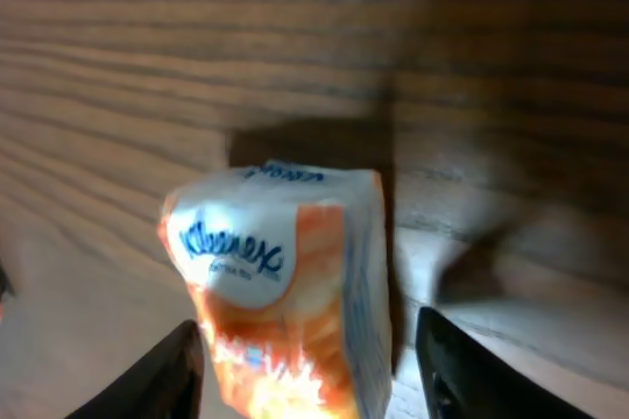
gripper-frame up/down to the orange-and-white Kleenex tissue pack at column 280, row 292: up: 21 millimeters
lens-to-orange-and-white Kleenex tissue pack at column 280, row 292 distance: 80 millimeters
the orange-and-white Kleenex tissue pack at column 280, row 292 offset from gripper (L/R): left: 4 millimeters
